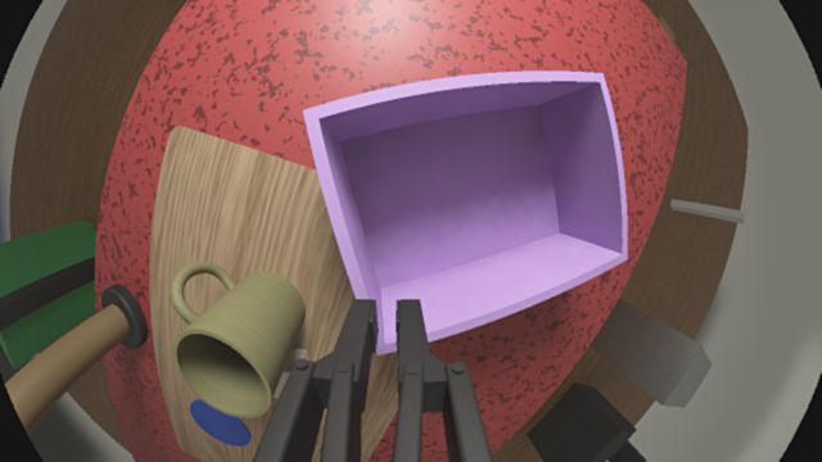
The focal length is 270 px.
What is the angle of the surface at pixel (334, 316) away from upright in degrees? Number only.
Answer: 90
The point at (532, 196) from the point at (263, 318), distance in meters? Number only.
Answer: 0.249
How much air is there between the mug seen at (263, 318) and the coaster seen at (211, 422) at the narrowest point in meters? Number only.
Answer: 0.162
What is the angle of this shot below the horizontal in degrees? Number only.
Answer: 77
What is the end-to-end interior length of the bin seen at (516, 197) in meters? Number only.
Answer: 0.187
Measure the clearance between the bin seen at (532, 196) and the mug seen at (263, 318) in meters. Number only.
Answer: 0.069
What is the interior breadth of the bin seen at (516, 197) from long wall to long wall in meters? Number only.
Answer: 0.131
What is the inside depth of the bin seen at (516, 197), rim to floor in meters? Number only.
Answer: 0.087
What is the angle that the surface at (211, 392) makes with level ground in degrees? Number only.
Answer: 90
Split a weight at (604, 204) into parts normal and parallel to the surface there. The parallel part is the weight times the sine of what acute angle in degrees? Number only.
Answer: 90
